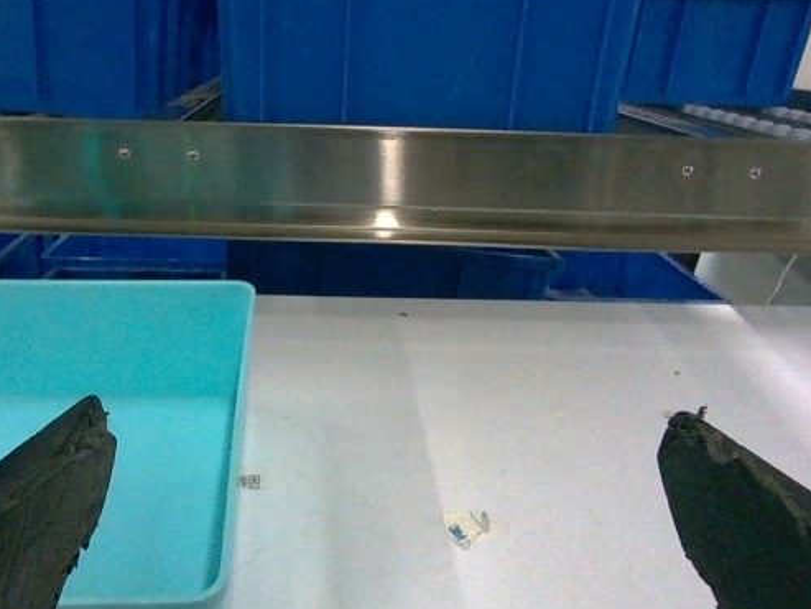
### In order to align with the small sticker scrap at pixel x=464, y=527, should the arm translate left or right?
Right

### Quick one: in the hand's frame, is the small sticker scrap at pixel x=464, y=527 up or down from the tool line, and how far? Roughly is fine. Don't use digits.
Eleven inches down

### Checking: how far is the small sticker scrap at pixel x=464, y=527 from my camera right now? Roughly is fine. Don't use digits.
Sixteen inches

